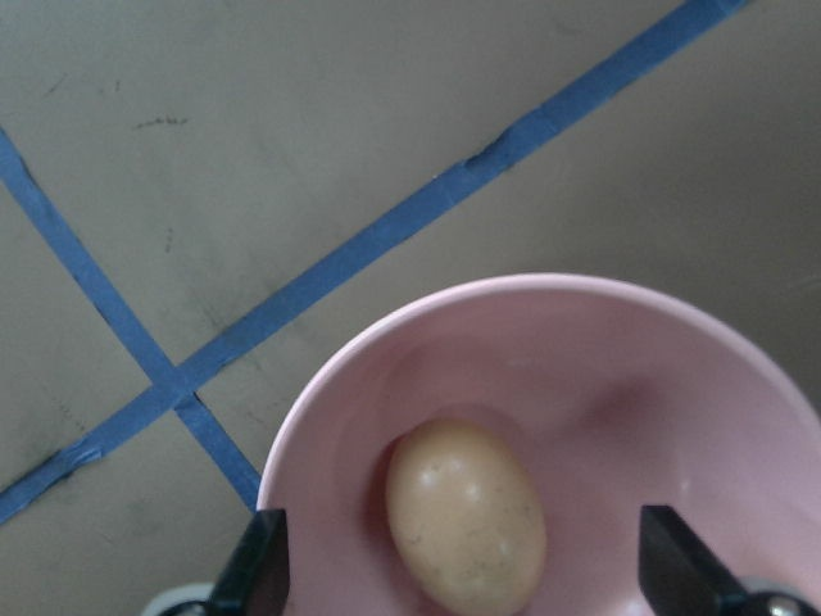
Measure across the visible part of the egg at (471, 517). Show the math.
Physical size ~ 4.3 cm
Opposite edges: (388, 517), (543, 517)
Size in the image = 543 - 388 = 155 px
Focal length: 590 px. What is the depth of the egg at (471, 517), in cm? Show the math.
Distance = focal length * physical size / size in the image = 590 * 4.3 / 155 = 16.4 cm
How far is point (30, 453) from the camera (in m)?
0.212
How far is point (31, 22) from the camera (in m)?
0.188
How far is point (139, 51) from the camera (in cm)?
18.5
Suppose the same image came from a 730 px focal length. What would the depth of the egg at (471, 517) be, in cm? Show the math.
Distance = focal length * physical size / size in the image = 730 * 4.3 / 155 = 20.3 cm
